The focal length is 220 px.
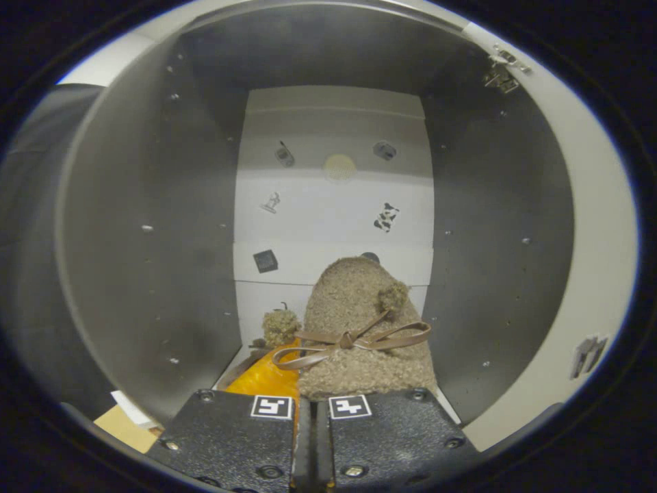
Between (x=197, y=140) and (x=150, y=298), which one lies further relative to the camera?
(x=197, y=140)

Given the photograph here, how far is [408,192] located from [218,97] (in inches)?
14.11

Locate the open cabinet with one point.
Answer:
(158, 226)

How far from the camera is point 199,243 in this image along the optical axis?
250mm

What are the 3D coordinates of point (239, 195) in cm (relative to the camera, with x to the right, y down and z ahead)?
(-15.1, -10.2, 35.5)

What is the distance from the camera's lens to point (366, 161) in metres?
0.362

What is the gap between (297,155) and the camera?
0.358 metres

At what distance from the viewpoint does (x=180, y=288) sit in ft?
0.679

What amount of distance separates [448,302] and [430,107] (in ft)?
1.327

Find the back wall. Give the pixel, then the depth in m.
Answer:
[337, 205], 0.364 m

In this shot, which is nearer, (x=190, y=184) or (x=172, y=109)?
(x=172, y=109)

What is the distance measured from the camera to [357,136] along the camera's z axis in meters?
0.359

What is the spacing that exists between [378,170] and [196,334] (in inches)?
15.82

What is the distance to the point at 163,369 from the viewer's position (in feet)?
0.495

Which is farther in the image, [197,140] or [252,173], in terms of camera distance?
[252,173]

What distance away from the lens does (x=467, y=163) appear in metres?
0.253

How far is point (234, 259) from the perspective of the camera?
0.358 m

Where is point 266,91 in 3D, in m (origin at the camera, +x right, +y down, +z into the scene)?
(-0.117, -0.374, 0.345)

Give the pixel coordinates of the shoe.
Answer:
[361, 329]

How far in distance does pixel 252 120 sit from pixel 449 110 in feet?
1.165
